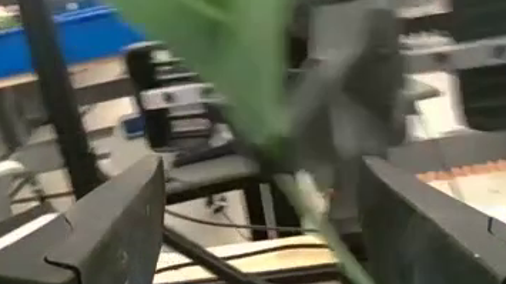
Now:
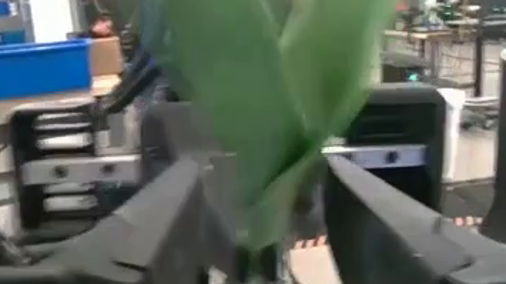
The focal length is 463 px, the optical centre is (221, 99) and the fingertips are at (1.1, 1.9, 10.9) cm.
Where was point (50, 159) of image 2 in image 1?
[164, 87]
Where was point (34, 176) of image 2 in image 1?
[151, 102]
